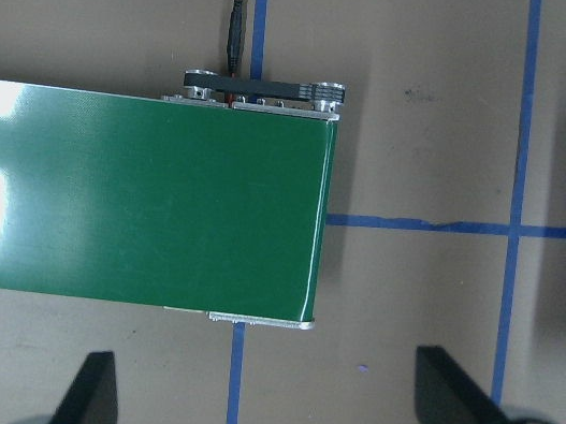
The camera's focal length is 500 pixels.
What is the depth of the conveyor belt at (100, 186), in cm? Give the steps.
Actual size ≈ 15.1 cm
Opposite edges: (90, 297), (110, 95)
Size in pixels = √((110 − 90)² + (297 − 95)²) = 203 px
Depth = focal length × actual size ÷ size in pixels = 500 × 15.1 ÷ 203 = 37.2 cm
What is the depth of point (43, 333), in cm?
44.0
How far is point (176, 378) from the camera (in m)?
0.446
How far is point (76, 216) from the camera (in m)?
0.369
